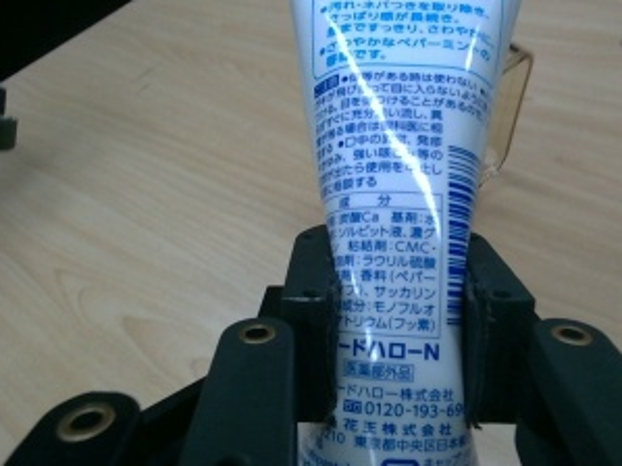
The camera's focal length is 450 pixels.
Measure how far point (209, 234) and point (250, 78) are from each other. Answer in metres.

0.175 m

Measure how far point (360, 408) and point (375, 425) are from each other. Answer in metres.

0.004 m

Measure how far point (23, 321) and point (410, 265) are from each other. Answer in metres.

0.290 m

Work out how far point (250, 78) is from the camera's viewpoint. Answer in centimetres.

40.8 cm

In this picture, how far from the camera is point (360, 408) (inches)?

3.0 in

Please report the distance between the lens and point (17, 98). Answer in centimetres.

46.7 cm

